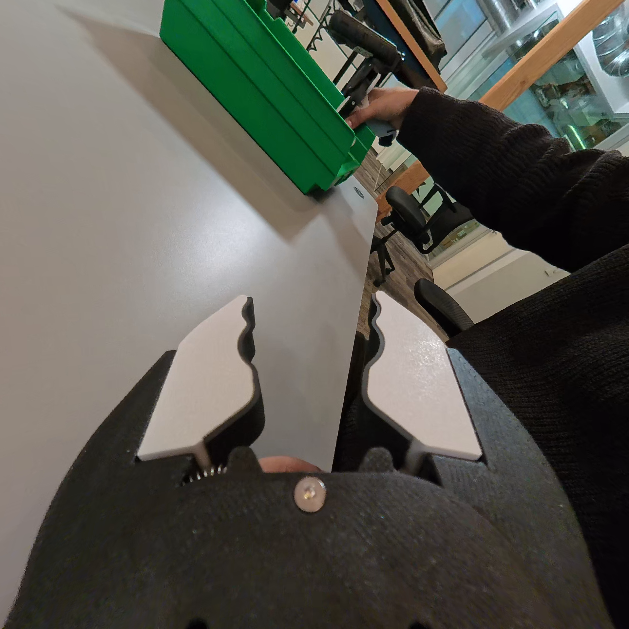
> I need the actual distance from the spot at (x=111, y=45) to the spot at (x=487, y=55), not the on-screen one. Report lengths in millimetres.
Roughly 6425 millimeters
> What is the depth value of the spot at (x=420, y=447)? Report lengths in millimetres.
Roughly 61 millimeters
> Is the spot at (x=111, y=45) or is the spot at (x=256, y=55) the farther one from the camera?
The spot at (x=256, y=55)
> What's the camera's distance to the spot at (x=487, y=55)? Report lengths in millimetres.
Roughly 4311 millimeters
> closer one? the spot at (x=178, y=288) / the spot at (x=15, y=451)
The spot at (x=15, y=451)
